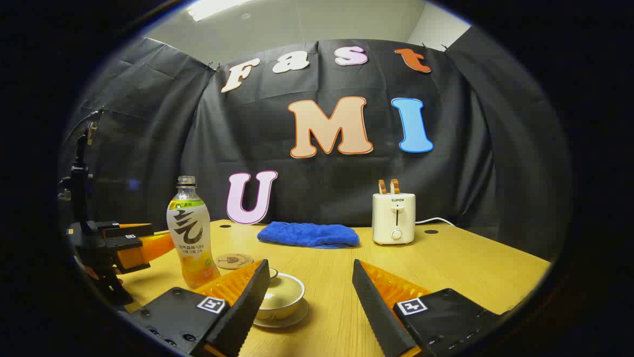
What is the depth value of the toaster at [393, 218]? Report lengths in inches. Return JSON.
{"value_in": 16.7}
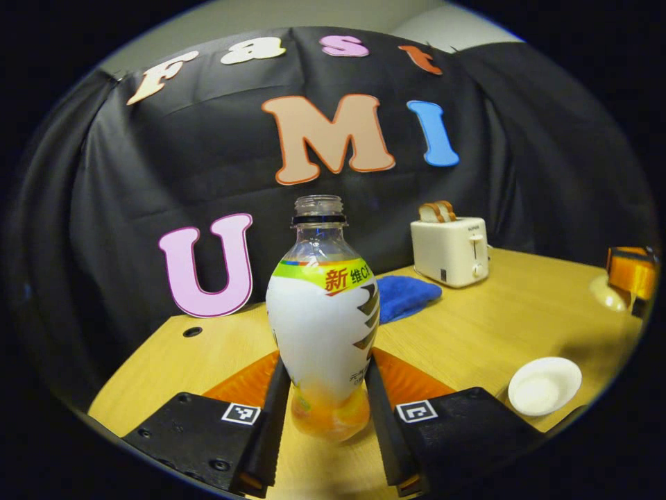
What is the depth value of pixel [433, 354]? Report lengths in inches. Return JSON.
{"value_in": 9.9}
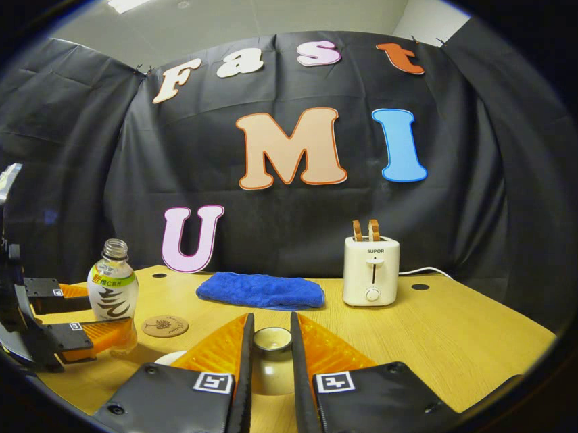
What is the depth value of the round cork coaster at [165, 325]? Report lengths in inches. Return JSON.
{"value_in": 12.5}
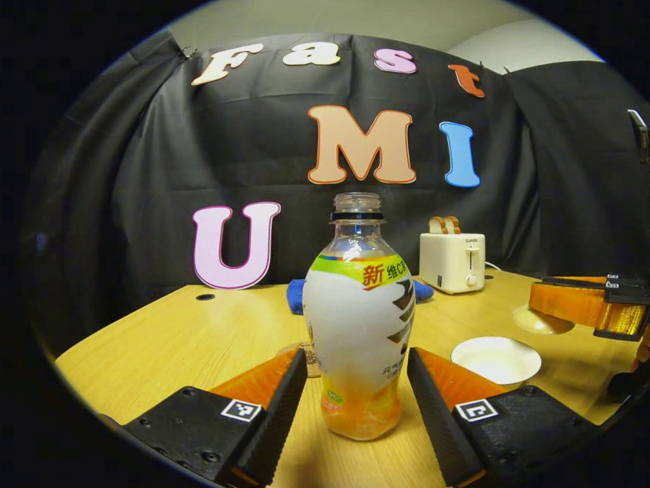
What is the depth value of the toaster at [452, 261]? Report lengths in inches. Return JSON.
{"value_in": 18.1}
